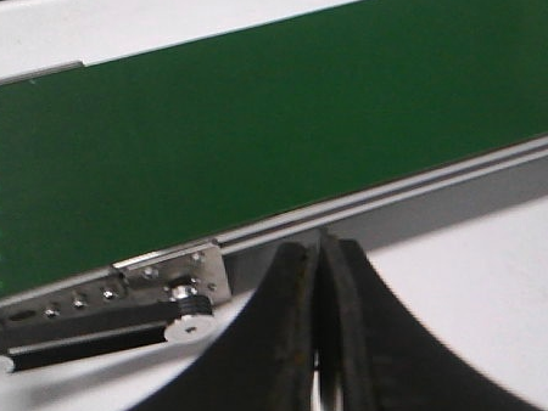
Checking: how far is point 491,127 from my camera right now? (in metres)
0.339 metres.
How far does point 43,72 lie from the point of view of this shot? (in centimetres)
39.2 centimetres.
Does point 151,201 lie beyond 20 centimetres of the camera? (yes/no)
Yes.
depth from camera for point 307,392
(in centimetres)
8.3 centimetres.
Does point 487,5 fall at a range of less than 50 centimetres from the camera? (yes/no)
Yes.
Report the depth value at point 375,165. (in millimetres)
332 millimetres.
